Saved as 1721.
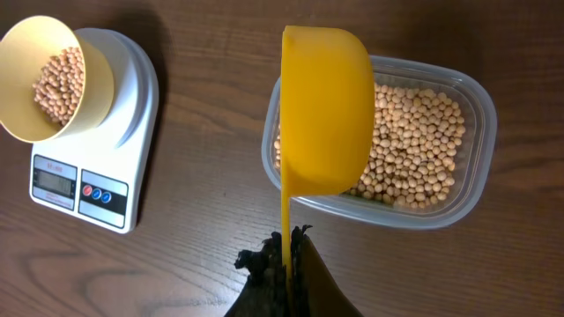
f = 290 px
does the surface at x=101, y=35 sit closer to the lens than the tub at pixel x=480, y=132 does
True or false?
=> False
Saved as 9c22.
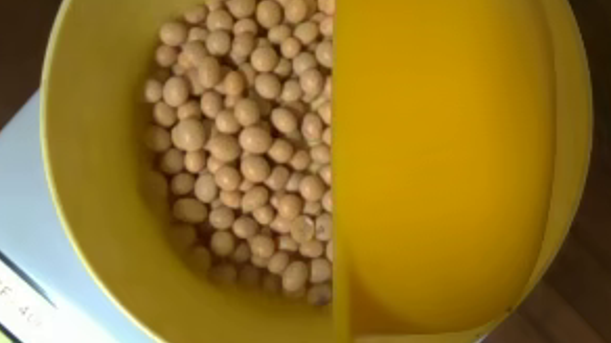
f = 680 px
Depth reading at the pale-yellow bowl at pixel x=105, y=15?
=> 16.1 centimetres from the camera.
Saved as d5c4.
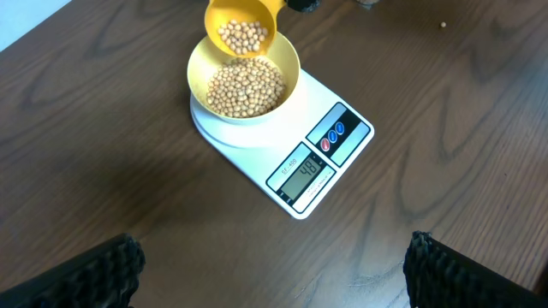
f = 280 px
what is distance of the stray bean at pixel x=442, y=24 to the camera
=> Close to 42.2 centimetres.
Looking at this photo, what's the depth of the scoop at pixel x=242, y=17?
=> The depth is 25.7 centimetres.
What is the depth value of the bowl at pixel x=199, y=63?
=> The camera is 31.0 centimetres from the bowl at pixel x=199, y=63.
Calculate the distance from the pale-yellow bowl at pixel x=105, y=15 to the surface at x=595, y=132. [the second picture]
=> Straight line: 16.3 centimetres.
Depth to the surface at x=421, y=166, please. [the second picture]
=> The surface at x=421, y=166 sits about 8.4 centimetres away.
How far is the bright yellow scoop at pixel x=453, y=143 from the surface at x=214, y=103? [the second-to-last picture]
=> ~10.5 centimetres
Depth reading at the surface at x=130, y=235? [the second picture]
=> Estimated at 16.3 centimetres.
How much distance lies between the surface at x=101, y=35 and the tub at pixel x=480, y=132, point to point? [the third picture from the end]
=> approx 36.2 centimetres
